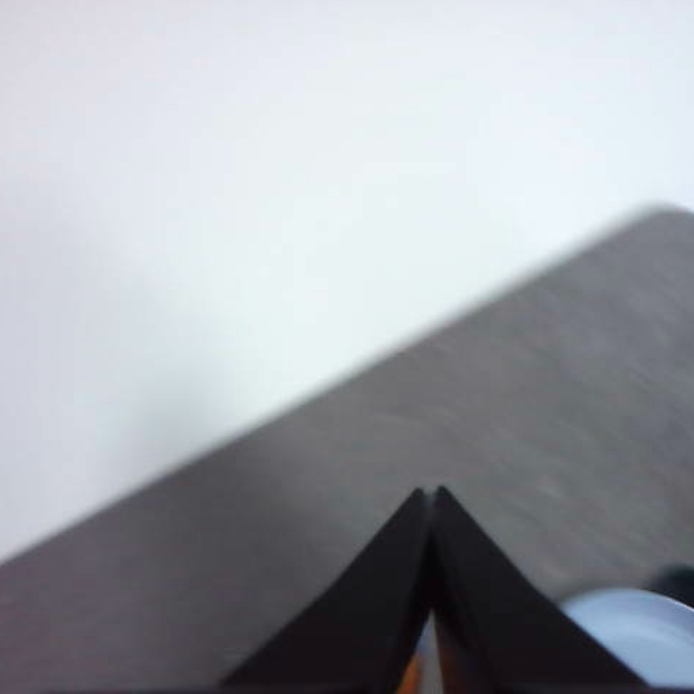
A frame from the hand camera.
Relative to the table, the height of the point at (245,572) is 0 cm.
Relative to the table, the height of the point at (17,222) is 32 cm.
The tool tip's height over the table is 46 cm.
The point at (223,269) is 21 cm above the table.
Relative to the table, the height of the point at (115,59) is 41 cm.
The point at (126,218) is 29 cm above the table.
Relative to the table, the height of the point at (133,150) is 34 cm.
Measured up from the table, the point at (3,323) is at 24 cm.
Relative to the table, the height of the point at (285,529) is 0 cm.
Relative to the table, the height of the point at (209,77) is 38 cm.
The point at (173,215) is 28 cm above the table.
